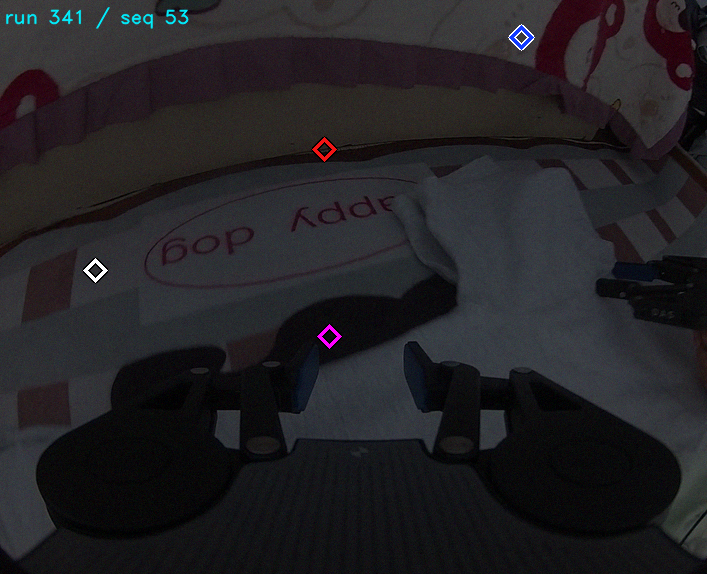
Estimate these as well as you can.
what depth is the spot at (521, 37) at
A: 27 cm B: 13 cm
A
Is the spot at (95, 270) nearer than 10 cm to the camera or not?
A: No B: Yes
A
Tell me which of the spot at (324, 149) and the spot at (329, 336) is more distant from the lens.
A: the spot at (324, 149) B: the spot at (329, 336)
A
